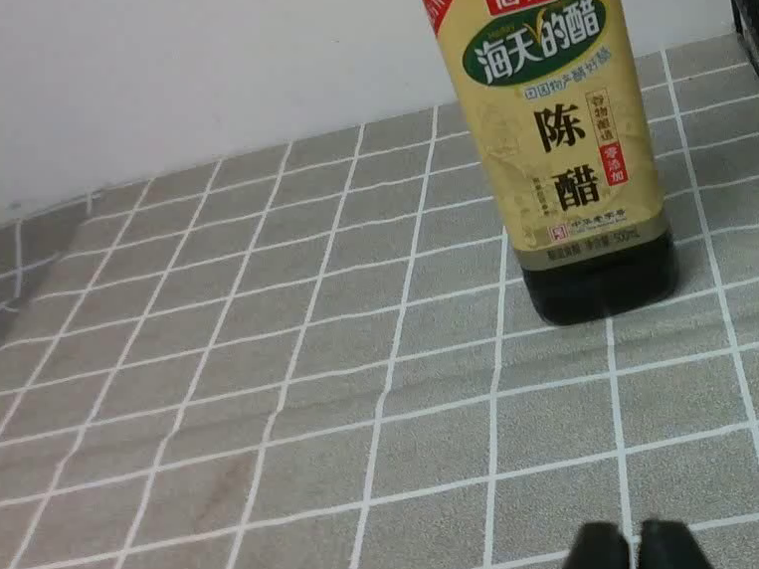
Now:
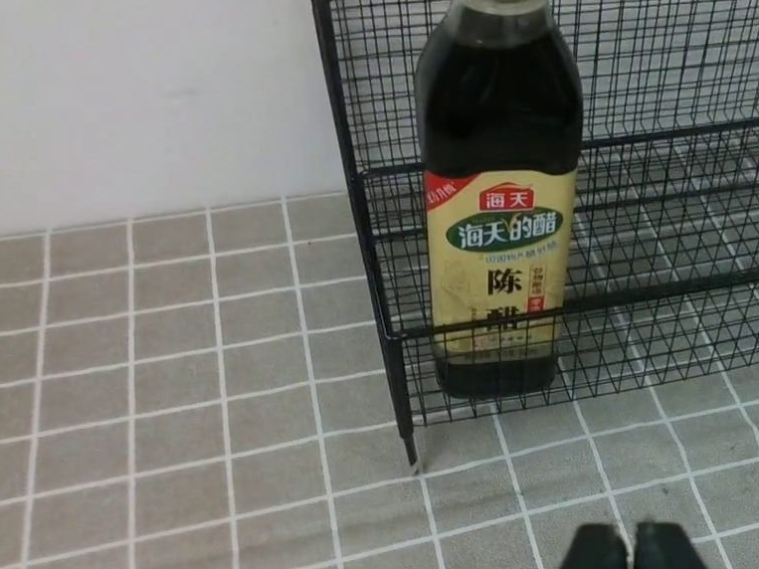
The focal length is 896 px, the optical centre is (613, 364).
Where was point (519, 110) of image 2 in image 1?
out of view
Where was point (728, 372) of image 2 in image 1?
out of view
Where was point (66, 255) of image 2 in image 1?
[450, 120]
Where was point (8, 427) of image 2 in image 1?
[387, 253]
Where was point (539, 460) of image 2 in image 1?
out of view
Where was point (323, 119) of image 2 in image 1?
out of view
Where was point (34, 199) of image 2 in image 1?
[423, 73]
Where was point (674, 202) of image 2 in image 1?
out of view
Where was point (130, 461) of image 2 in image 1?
[501, 271]
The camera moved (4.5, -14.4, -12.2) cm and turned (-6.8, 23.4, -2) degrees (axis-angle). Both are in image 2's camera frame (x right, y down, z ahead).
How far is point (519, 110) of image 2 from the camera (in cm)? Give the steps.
In image 1: out of view, so can't triangulate
Depth by eye ≈ 34.3 cm
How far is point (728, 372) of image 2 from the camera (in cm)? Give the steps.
In image 1: out of view, so can't triangulate
Depth by eye ≈ 54.8 cm
